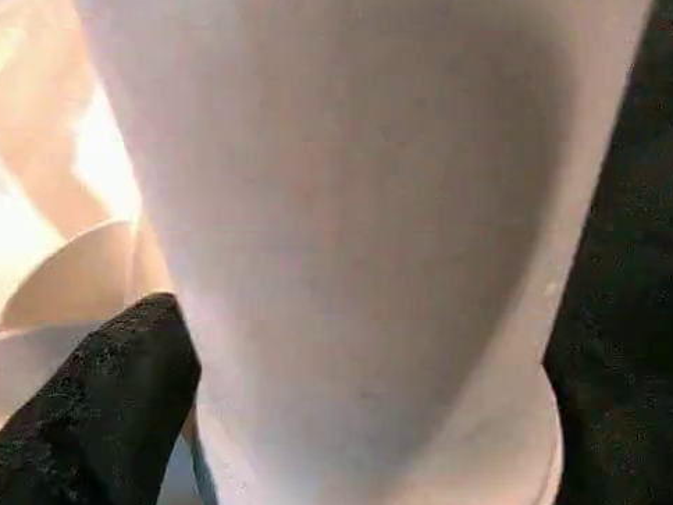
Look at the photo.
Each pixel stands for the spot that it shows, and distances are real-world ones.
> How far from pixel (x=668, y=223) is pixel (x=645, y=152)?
~52mm
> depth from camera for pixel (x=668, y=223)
Pixel (x=668, y=223) sits about 220mm away.
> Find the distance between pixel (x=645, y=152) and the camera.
Its depth is about 257mm.
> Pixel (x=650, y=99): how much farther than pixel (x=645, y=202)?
It's 61mm deeper.
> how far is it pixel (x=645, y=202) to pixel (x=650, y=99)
Close to 91mm.
